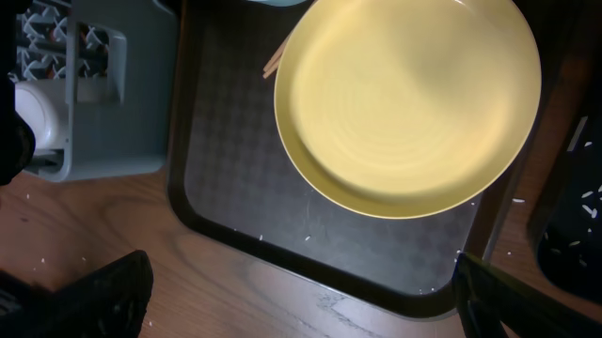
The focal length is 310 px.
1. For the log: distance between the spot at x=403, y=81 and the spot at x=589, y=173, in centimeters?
14.0cm
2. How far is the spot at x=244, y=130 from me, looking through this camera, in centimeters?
29.2cm
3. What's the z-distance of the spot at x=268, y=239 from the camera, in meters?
0.299m
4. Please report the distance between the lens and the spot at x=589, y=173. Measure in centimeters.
20.7cm
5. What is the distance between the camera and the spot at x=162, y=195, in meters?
0.339m
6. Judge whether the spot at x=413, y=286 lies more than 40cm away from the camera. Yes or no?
no
